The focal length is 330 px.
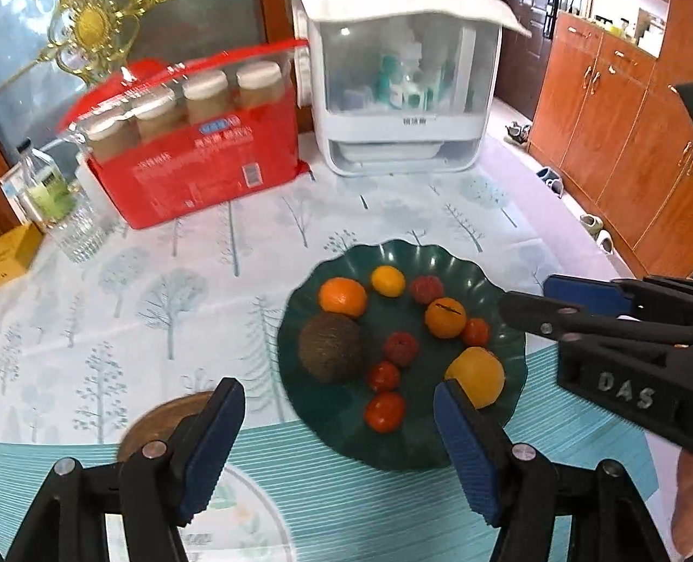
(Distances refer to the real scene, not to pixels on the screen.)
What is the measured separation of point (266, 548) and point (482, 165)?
23.83 inches

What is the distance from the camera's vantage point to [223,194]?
447 millimetres

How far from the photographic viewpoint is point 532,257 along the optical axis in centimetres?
39.2

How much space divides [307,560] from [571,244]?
0.504 meters

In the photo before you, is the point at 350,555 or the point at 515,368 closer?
the point at 350,555

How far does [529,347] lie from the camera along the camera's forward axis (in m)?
0.316

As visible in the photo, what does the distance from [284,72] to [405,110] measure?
164 millimetres

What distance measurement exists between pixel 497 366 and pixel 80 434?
43.1cm

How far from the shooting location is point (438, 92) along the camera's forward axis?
39.1 cm

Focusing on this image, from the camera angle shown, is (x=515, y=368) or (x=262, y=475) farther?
(x=515, y=368)

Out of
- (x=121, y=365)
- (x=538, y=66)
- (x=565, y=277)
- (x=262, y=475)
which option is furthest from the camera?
(x=538, y=66)

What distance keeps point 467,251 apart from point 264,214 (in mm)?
273

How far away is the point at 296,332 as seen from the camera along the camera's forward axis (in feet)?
1.009

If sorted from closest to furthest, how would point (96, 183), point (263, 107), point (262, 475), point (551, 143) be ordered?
1. point (262, 475)
2. point (263, 107)
3. point (96, 183)
4. point (551, 143)

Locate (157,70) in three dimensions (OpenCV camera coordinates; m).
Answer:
(-0.222, -0.257, 0.294)

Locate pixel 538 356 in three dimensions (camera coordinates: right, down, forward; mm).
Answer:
(206, 78, 308)

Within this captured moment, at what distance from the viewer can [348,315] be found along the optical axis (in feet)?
1.008

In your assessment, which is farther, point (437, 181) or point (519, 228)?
point (437, 181)

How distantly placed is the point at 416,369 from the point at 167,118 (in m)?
0.396

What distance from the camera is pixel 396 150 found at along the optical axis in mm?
465

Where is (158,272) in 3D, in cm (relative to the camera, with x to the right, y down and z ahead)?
(-24.5, -1.4, 38.6)

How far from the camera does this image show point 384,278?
334 mm

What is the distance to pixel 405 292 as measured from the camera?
0.349 metres
